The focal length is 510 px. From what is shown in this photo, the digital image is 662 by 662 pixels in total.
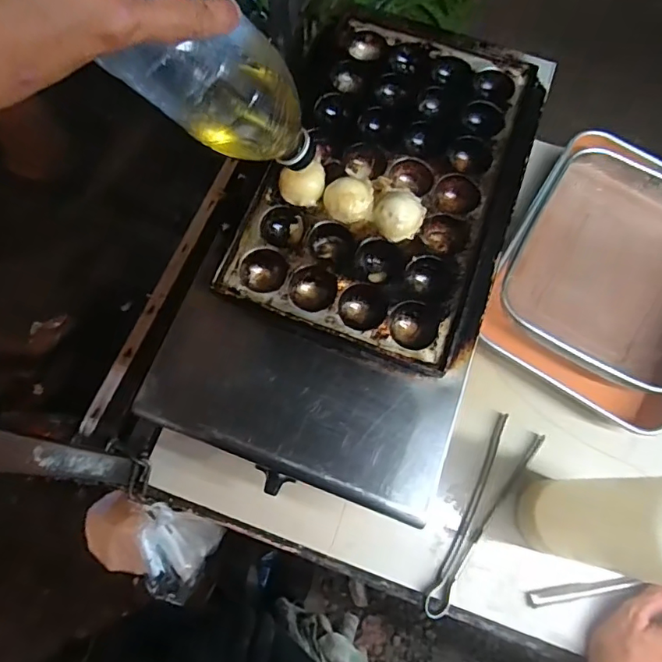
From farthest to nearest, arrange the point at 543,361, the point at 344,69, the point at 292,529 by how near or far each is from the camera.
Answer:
the point at 543,361
the point at 292,529
the point at 344,69

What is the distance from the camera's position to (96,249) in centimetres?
153.5

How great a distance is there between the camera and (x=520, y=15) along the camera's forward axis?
86.41 inches

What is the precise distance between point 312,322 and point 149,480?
0.283m

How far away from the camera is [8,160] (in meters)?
1.563

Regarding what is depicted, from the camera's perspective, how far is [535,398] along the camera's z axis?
0.604m

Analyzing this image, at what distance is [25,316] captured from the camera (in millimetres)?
1407

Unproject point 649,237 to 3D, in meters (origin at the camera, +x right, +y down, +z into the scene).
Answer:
(0.411, -0.121, 0.667)

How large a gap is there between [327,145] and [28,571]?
1498 millimetres

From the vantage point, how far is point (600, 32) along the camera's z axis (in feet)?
7.488

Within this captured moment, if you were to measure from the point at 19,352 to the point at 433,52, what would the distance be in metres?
1.370

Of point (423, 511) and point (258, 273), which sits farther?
point (258, 273)

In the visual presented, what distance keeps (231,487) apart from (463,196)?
388 millimetres

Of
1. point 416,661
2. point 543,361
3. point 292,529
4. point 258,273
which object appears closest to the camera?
point 258,273

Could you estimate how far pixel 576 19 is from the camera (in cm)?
214.4

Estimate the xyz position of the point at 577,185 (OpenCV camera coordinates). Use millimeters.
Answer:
(330, -196, 688)

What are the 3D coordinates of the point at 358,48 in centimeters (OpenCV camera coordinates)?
(2.8, -29.0, 51.3)

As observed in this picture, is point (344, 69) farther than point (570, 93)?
No

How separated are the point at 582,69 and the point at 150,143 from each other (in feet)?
6.113

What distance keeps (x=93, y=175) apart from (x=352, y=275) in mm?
1336

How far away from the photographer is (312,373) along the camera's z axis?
41.7cm

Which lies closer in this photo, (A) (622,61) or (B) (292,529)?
(B) (292,529)

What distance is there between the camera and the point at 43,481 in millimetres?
1442
